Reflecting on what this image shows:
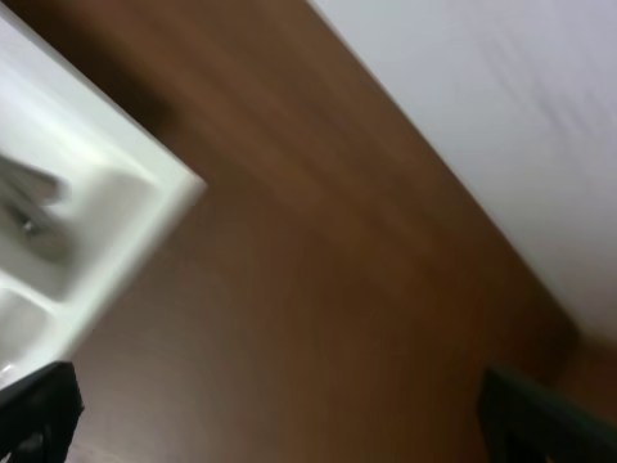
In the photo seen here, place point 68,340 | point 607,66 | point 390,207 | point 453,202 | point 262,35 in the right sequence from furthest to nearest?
1. point 453,202
2. point 390,207
3. point 262,35
4. point 607,66
5. point 68,340

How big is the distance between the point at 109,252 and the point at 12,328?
8.9 centimetres

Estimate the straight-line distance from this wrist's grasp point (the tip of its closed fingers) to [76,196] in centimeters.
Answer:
24.7

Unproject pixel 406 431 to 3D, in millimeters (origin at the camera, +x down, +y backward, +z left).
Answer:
(227, -482, -110)

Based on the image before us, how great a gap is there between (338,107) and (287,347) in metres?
0.225

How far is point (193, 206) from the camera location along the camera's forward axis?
323 mm

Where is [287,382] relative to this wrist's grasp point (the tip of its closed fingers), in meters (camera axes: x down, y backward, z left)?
(0.107, -0.296, 0.012)

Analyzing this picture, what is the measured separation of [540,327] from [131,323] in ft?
1.762

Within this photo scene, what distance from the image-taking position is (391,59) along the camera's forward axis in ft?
1.221

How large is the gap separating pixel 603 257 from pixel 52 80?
1.728 ft

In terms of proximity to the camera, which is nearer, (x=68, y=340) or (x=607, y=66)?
(x=68, y=340)

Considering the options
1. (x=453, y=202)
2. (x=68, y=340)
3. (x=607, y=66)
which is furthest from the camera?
(x=453, y=202)

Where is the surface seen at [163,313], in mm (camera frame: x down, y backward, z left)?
(64, -321, 115)

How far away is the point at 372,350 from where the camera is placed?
0.439 m

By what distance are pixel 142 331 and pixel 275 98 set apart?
8.56 inches

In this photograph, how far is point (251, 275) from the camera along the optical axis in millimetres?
357

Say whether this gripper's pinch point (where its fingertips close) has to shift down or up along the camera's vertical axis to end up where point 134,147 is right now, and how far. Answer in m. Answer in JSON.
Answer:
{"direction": "up", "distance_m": 0.088}

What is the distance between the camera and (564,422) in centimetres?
7.1

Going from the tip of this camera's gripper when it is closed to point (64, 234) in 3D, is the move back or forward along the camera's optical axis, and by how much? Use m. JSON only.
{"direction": "forward", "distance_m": 0.181}

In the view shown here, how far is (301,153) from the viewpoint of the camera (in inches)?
14.48

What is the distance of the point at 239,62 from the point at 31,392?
0.998 feet

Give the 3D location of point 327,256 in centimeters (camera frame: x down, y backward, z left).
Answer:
(2.3, -39.5, -1.7)

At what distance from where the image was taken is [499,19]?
0.952 ft

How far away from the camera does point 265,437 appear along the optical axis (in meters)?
0.385

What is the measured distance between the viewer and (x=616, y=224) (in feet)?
1.343

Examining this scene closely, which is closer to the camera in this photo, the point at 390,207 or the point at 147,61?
the point at 147,61

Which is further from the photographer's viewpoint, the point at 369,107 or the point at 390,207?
the point at 390,207
